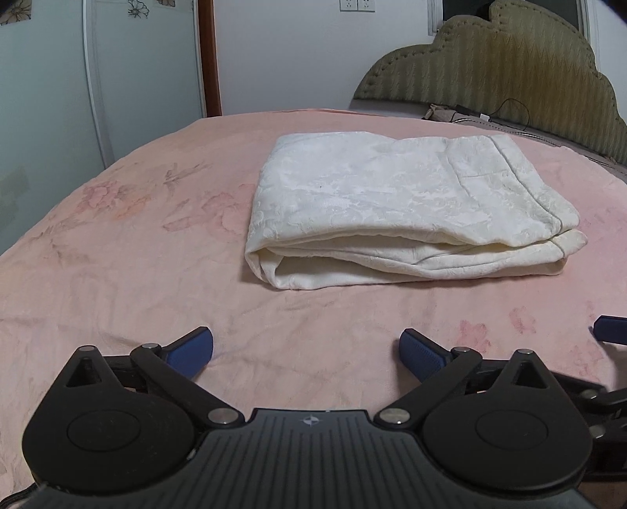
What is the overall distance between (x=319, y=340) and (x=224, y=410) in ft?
0.302

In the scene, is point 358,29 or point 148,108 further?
point 358,29

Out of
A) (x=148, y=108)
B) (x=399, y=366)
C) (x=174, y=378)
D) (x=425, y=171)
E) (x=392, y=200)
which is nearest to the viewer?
(x=174, y=378)

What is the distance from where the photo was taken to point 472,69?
1062mm

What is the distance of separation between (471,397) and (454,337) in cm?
9.6

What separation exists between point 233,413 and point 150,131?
124.0 centimetres

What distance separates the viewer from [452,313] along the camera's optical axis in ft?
0.537

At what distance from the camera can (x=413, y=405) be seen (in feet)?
0.216

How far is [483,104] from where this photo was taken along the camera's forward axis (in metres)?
1.157

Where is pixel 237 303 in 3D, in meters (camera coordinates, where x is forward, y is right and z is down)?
(0.172, -0.045, 0.025)

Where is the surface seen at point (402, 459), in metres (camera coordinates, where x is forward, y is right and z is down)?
(0.047, 0.018, 0.040)

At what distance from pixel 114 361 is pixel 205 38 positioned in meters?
1.698

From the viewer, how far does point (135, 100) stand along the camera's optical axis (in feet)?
2.724

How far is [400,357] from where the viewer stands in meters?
0.139

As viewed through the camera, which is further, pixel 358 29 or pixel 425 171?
pixel 358 29

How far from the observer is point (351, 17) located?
105.7 cm

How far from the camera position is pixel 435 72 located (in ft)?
3.686
